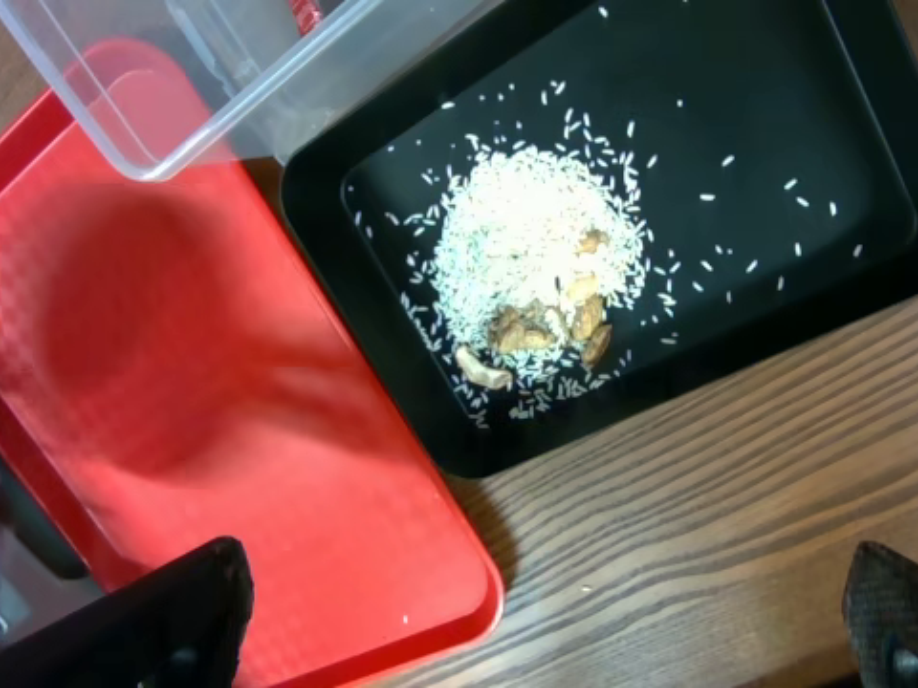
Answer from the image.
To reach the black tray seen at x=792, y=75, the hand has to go right.
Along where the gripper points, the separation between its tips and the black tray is 22.4 cm.
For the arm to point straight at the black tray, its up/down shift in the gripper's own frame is 6.5 cm up.
